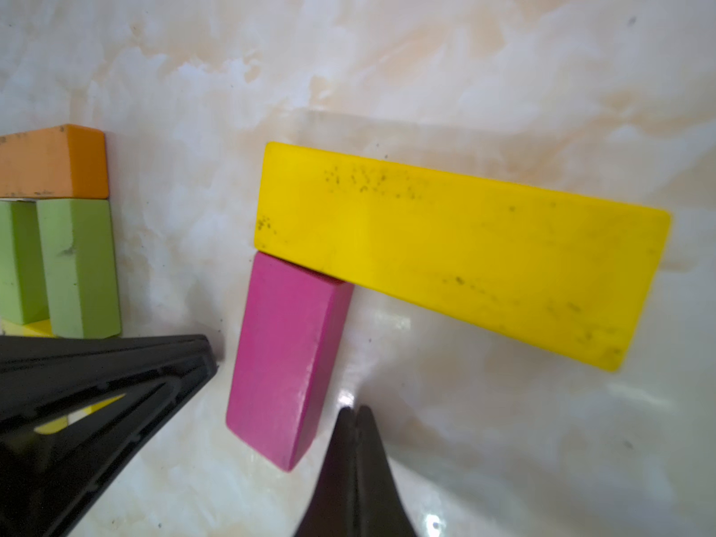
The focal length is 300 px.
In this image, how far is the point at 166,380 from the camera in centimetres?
10.2

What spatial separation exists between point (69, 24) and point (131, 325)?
0.136 m

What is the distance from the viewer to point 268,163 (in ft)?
0.272

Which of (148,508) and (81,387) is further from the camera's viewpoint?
(148,508)

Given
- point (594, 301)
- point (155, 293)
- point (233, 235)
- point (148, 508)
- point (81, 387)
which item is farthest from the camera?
point (148, 508)

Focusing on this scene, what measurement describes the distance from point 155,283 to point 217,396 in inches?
2.14

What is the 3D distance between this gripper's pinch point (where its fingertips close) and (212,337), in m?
0.070

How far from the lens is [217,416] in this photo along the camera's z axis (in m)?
0.129

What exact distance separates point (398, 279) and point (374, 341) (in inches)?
1.17

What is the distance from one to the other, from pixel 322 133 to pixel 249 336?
0.208 feet

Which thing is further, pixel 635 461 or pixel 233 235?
pixel 233 235

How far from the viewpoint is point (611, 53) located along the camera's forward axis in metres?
0.064

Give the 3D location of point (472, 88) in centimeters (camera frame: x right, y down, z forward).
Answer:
(3.0, -4.3, 7.6)

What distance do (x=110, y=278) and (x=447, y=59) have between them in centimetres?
16.4

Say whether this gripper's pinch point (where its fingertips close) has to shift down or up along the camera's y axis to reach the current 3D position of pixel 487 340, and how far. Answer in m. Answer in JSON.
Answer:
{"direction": "up", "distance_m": 0.030}

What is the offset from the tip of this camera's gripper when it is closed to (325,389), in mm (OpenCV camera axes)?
(-12, -11, 4)

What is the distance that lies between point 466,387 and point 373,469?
0.033 metres

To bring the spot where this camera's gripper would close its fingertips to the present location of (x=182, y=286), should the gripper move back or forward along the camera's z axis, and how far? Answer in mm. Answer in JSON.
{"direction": "forward", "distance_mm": 32}

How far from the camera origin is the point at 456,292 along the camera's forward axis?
0.223 ft

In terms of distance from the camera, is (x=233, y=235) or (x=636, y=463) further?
(x=233, y=235)

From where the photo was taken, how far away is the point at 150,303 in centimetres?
13.8

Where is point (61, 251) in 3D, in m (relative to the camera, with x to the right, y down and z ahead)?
(-0.131, -0.007, 0.134)

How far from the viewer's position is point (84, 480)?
0.096 metres

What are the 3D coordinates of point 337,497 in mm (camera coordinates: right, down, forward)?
(-4, 44, 64)

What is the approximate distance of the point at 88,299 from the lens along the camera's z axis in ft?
0.445

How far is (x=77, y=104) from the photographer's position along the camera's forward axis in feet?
0.470

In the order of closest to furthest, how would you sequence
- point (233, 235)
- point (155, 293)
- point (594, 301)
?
point (594, 301) < point (233, 235) < point (155, 293)
